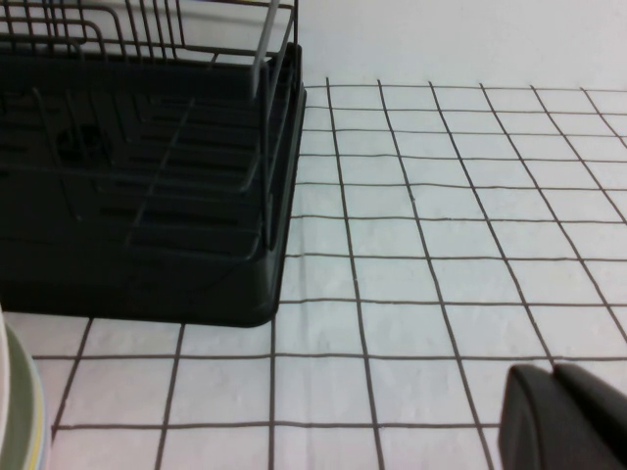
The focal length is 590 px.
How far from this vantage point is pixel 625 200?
0.467 metres

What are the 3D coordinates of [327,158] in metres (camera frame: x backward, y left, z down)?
(-0.484, -0.018, -0.069)

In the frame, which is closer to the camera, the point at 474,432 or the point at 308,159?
the point at 474,432

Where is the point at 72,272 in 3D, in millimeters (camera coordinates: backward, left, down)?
(-324, 127, 17)

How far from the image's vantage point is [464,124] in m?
0.538

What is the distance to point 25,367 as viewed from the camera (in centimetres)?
24.7

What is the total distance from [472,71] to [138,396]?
1.510 ft

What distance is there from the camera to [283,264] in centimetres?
37.9

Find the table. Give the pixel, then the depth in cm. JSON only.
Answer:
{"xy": [441, 196], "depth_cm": 45.3}

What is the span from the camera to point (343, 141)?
0.506 meters

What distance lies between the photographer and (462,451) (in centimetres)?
29.9

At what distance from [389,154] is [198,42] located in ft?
0.705

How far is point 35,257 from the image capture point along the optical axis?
12.59 inches

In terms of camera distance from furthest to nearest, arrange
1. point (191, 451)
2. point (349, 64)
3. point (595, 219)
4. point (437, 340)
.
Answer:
1. point (349, 64)
2. point (595, 219)
3. point (437, 340)
4. point (191, 451)

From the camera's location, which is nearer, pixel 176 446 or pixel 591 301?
pixel 176 446

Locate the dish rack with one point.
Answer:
(148, 187)

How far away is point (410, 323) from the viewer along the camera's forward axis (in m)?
0.355

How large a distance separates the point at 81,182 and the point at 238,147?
0.411 feet

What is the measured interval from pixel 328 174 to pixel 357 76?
6.84 inches
